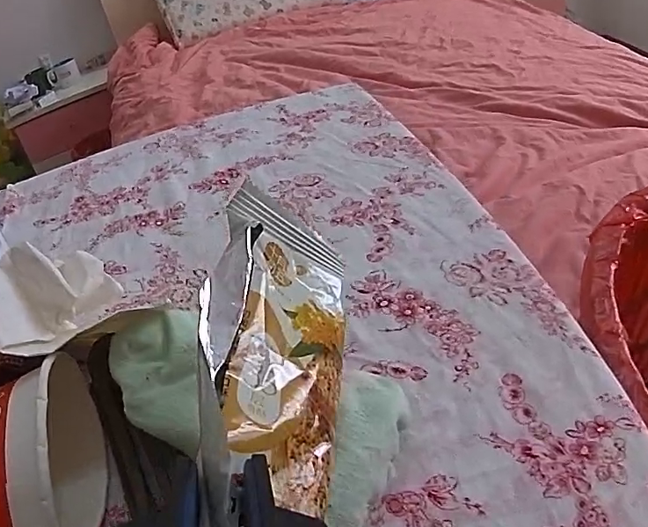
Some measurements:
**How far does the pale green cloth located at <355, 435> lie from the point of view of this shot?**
Maybe 164 millimeters.

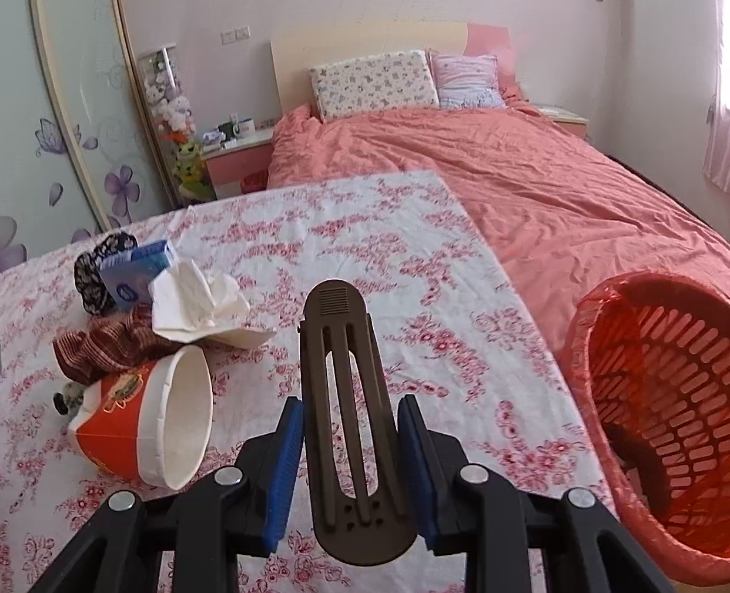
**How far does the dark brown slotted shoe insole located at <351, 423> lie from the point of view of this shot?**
Maybe 111 millimeters.

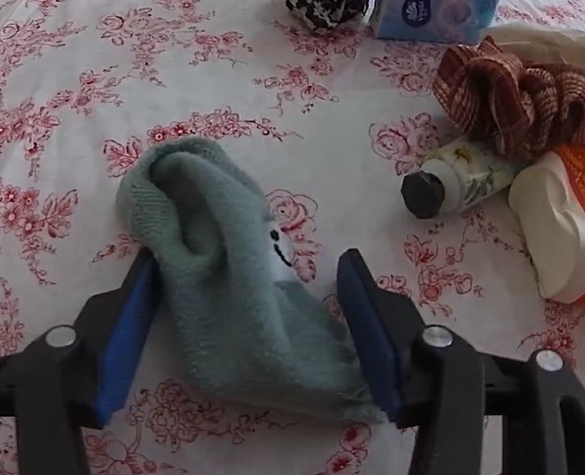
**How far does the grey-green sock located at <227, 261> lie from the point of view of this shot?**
Maybe 105 millimeters.

